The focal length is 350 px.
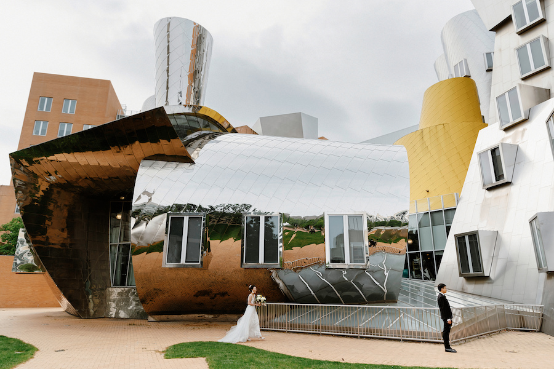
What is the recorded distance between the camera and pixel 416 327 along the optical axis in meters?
10.6

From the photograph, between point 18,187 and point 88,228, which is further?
point 88,228

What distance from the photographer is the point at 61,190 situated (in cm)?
1562

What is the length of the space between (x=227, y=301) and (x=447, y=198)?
1734 centimetres

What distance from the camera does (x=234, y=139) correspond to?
16.0 m

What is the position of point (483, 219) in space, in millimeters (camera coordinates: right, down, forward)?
(9917, 1670, 17031)

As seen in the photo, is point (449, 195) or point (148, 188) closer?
point (148, 188)

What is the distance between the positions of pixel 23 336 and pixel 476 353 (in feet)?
44.1

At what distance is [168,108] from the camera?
53.3ft

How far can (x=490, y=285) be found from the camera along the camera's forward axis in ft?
50.4

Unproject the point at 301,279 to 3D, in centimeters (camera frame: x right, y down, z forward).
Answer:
(90, 350, 1306)

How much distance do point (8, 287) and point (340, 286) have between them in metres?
26.5

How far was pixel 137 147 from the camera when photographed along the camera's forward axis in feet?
44.8

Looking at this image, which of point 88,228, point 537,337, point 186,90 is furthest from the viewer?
point 186,90

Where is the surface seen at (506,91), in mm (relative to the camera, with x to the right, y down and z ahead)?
(11697, -4757, 18094)

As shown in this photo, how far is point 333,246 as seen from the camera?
1294 cm

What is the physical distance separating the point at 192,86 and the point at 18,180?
10.9 m

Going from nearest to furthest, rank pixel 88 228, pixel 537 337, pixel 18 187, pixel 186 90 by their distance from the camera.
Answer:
pixel 537 337
pixel 18 187
pixel 88 228
pixel 186 90

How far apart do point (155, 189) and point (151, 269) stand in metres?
3.00

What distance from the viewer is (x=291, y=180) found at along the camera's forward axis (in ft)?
45.8

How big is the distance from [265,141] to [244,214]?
409 cm

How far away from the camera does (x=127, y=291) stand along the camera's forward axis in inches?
688

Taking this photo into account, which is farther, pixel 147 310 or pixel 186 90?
pixel 186 90
